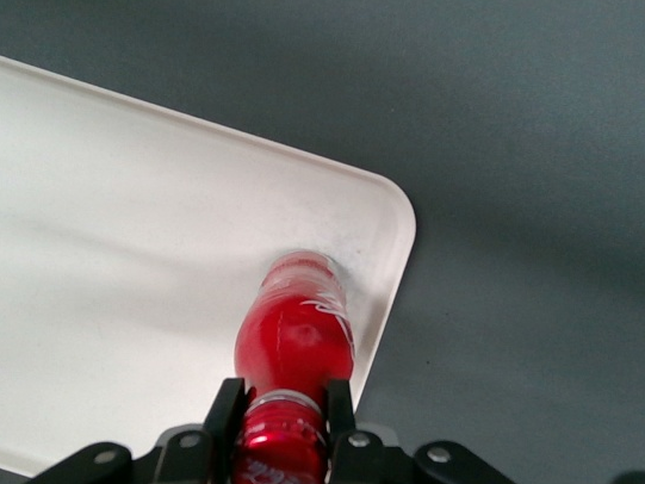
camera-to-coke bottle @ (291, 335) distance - 16.9 cm
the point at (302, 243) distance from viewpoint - 30.6 cm
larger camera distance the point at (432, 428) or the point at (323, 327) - the point at (432, 428)
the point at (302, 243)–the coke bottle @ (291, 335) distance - 14.1 cm
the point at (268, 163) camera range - 30.1 cm
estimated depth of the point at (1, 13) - 29.0 cm
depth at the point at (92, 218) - 30.2 cm
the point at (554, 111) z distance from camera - 30.3 cm
